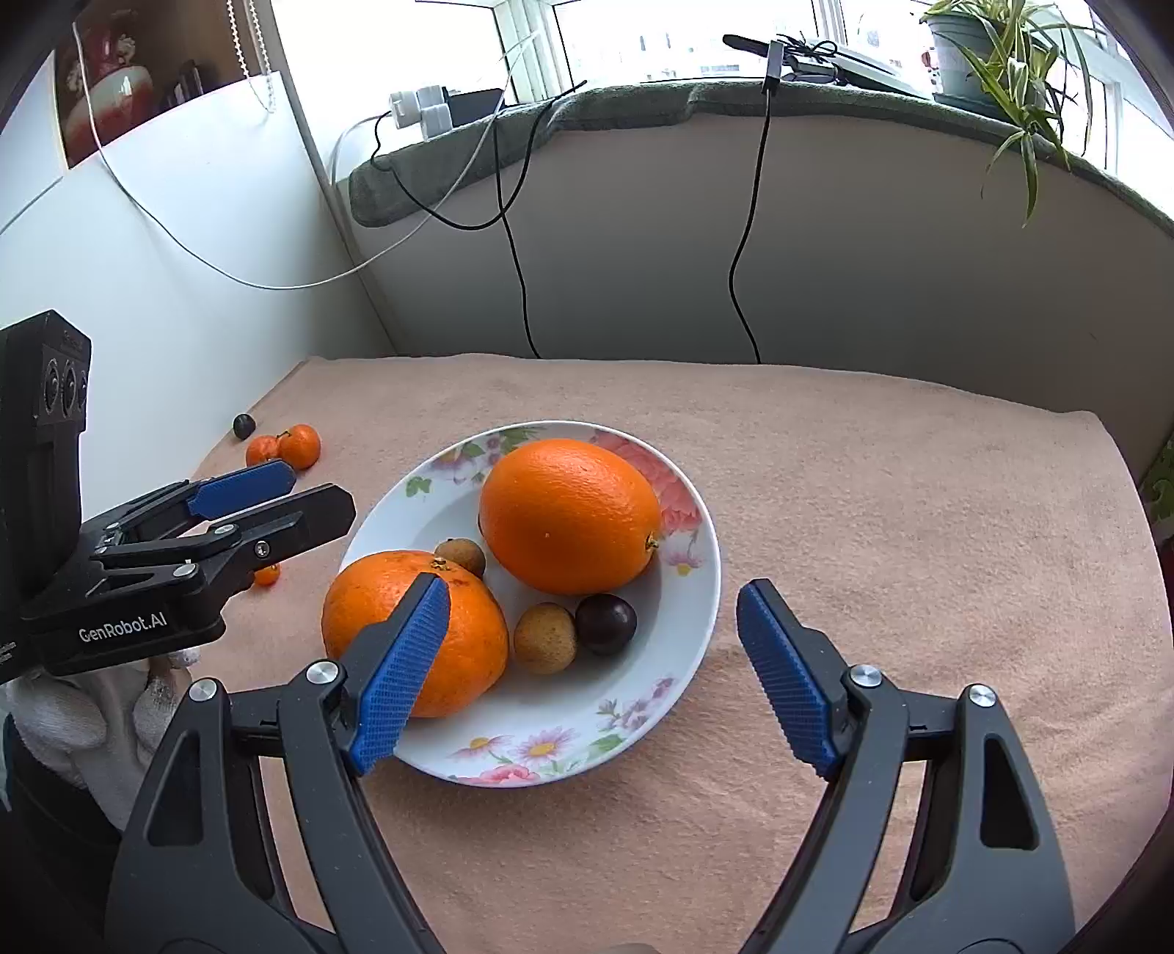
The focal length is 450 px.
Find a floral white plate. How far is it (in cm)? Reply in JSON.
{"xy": [558, 705], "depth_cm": 15.4}
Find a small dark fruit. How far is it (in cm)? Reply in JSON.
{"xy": [243, 424], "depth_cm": 38.4}
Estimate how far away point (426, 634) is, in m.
0.098
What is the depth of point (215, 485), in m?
0.158
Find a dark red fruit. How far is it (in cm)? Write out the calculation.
Pixel: (604, 622)
Edges: (574, 625), (637, 625)
Span in the image = 637 - 574 = 63 px
Physical span ~ 2.4 cm
Depth = focal length * physical span / span in the image = 450 * 2.4 / 63 = 17.1 cm
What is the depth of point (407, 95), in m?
0.348
